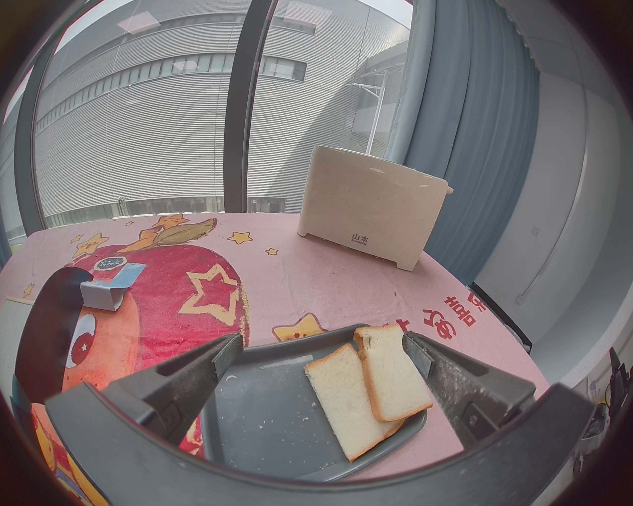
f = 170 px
The 3D distance between the dark grey tray at [264, 408] and the white toaster at [368, 204] comes to 26.6cm.
The Euclidean distance from the surface at [453, 254] to the surface at [338, 168] measures 133.0cm.
Relative to the dark grey tray at [264, 408], the surface at [464, 347] is further back by 6.7cm.
Comparing the surface at [306, 334] and the white toaster at [368, 204], the smaller distance from the camera belongs to the surface at [306, 334].
